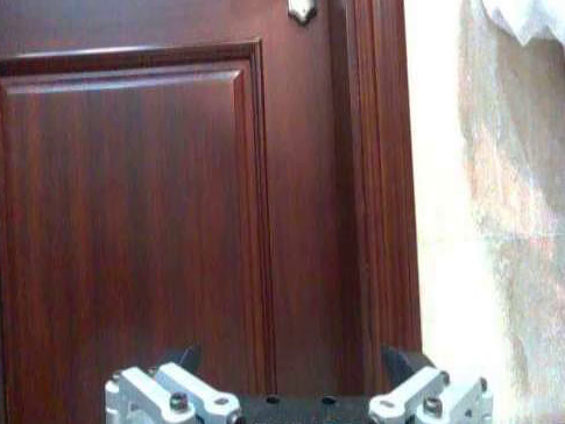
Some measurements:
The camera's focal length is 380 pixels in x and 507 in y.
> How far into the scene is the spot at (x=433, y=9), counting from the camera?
about 21.5 inches
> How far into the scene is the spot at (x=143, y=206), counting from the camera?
about 23.7 inches
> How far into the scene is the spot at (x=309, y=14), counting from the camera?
about 24.6 inches
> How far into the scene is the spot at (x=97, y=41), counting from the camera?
about 23.8 inches
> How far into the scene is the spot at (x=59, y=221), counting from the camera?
about 23.2 inches
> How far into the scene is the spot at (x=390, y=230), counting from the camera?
about 20.0 inches
